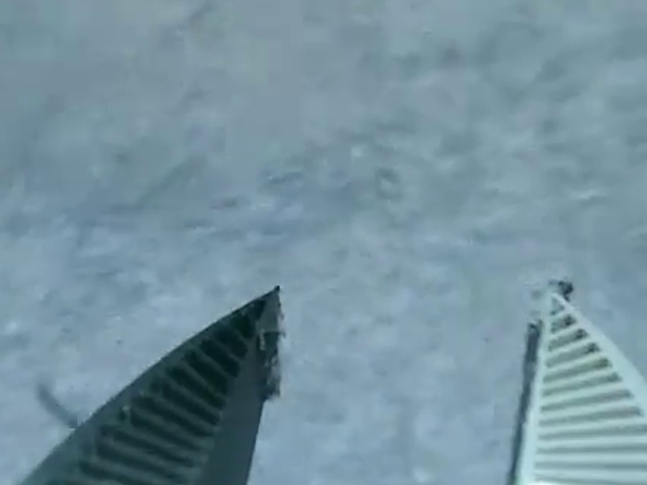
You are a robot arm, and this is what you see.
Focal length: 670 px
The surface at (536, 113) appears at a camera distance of 17.5 cm.
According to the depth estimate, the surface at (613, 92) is 17.2 cm from the camera.
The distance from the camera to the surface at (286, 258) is 19.0 cm.
